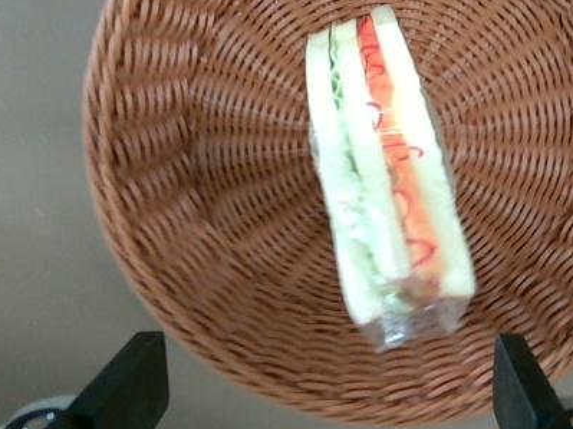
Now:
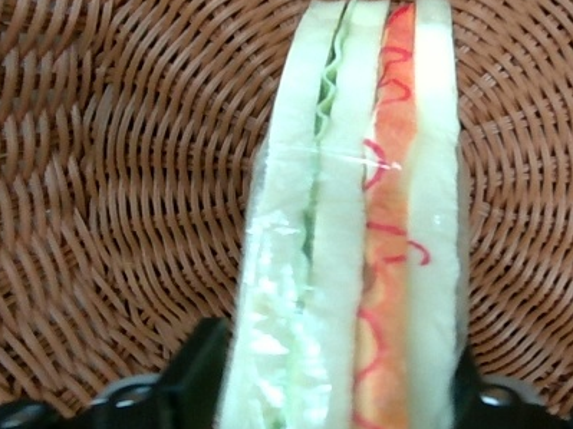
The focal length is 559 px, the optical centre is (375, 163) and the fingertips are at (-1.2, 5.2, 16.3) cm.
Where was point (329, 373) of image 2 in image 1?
[386, 224]
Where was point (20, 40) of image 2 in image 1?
[146, 122]
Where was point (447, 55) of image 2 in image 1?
[396, 39]
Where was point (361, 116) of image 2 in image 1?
[360, 91]
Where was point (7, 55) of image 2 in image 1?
[141, 133]
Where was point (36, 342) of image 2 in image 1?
[212, 305]
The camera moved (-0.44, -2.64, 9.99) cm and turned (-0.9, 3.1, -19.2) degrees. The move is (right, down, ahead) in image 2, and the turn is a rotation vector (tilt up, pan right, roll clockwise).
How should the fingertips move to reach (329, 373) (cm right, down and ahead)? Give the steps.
In image 1: (386, 224)
Lens distortion: small
Corrected for the turn = (386, 224) rotated by (0.9, -3.1, 19.2) degrees = (337, 211)
Shift in y = 211 - 373 = -162 px
Pixels from centre = 211 - 163 = 48 px
Depth = (focal length * move down - pixels from centre * move ahead) / shift = (559 * (-2.64) - 48 * 9.99) / (-162) = (-1475.76 - 479.52) / (-162) = -1955.28 / (-162) = 12.1 cm
Right of the camera = (x - centre x) * depth / focal length = (329 - 375) * 12.1 / 559 = -1.0 cm
Down from the camera = (y - centre y) * depth / focal length = (373 - 163) * 12.1 / 559 = 4.5 cm
Offset = (right, down, depth) - fingertips = (-1.0, 4.5, 12.1) - (-1.2, 5.2, 16.3) = (0.2, -0.7, -4.2) cm
Would closing now pinch that exact spot? maybe
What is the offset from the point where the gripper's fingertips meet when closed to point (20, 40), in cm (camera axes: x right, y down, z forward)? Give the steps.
In image 1: (146, 122)
Lens distortion: small
Corrected for the turn = (146, 122) rotated by (0.9, -3.1, 19.2) degrees = (138, 32)
Shift in x = 138 - 20 = 118 px
Pixels from centre = 138 - 375 = -237 px
Depth = (focal length * move right - pixels from centre * move ahead) / shift = (559 * (-0.44) - (-237) * 9.99) / 118 = (-245.96 - (-2367.63)) / 118 = 2121.67 / 118 = 18.0 cm
Right of the camera ~ -11.6 cm
Down from the camera ~ -4.0 cm
Offset = (right, down, depth) - fingertips = (-11.6, -4.0, 18.0) - (-1.2, 5.2, 16.3) = (-10.4, -9.2, 1.7) cm
Would closing now pinch that exact spot? no
